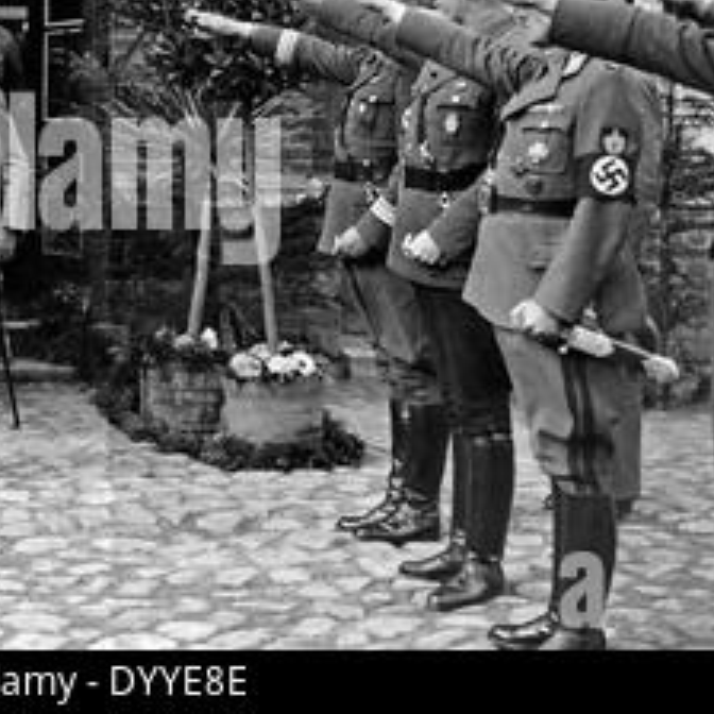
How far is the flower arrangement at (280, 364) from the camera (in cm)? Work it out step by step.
Endpoints: (226, 364), (321, 364)
Physical span ~ 40.3 cm
Span in the image = 321 - 226 = 95 px
Focal length ~ 1730 px
Depth = focal length * physical span / span in the image = 1730 * 40.3 / 95 = 733.9 cm
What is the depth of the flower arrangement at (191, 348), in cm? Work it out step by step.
Endpoints: (144, 354), (228, 354)
Physical span ~ 37.2 cm
Span in the image = 228 - 144 = 84 px
Depth = focal length * physical span / span in the image = 1730 * 37.2 / 84 = 766.1 cm
